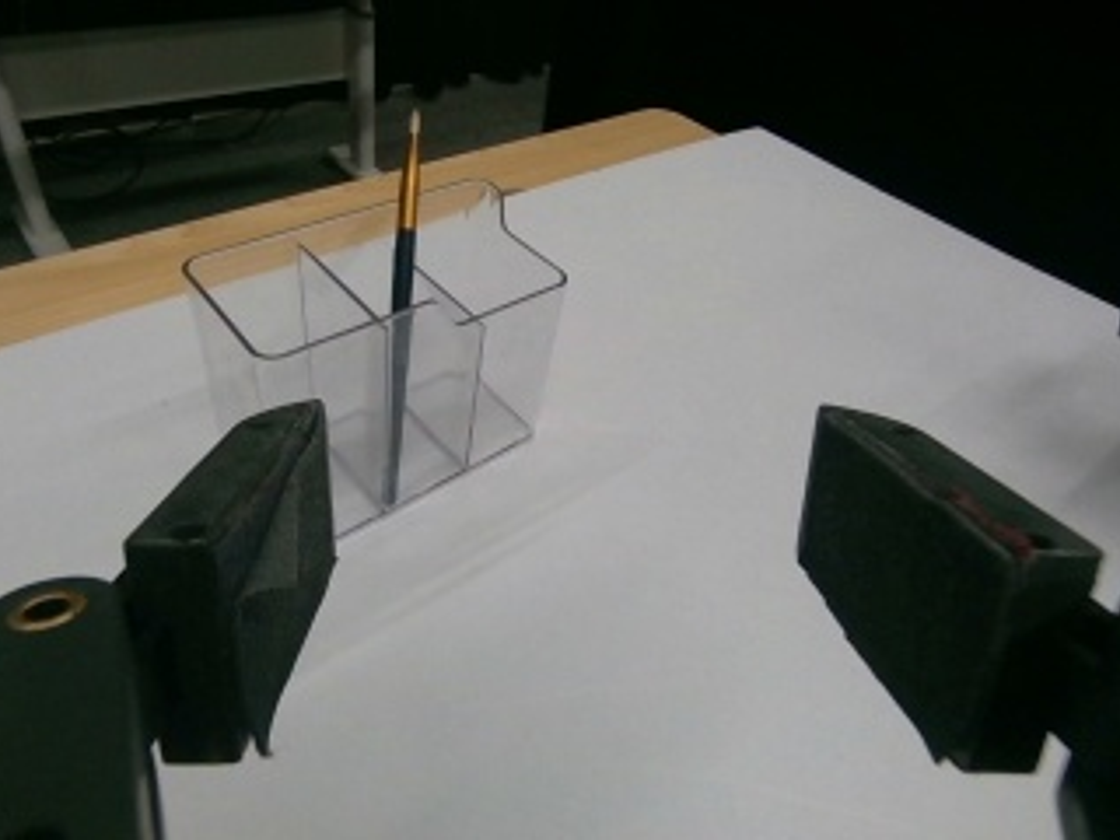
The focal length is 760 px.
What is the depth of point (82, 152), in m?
1.81
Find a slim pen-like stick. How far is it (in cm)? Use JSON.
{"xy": [404, 260], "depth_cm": 28.8}
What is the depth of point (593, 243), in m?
0.48
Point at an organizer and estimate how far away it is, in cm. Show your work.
Position in the image: (299, 323)
Edges: (354, 215), (430, 488)
Size in pixels = sqrt((430 - 354)^2 + (488 - 215)^2) = 283 px
Physical size ≈ 11.2 cm
Distance from the camera = focal length * physical size / size in pixels = 760 * 11.2 / 283 = 30.1 cm
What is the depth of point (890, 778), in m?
0.26
